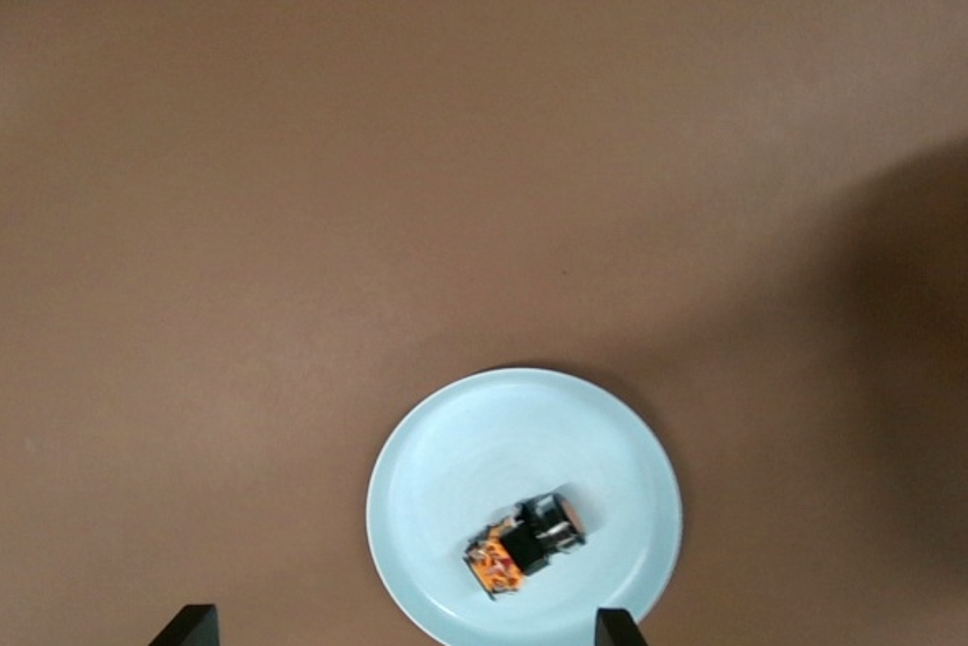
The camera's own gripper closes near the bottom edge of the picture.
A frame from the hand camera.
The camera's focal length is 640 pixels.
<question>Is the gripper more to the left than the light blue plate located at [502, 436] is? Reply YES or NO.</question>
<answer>YES</answer>
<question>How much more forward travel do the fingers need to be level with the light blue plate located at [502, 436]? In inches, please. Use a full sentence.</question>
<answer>Looking down the gripper's axis, the fingertips are behind the light blue plate located at [502, 436] by 8.8 inches.</answer>
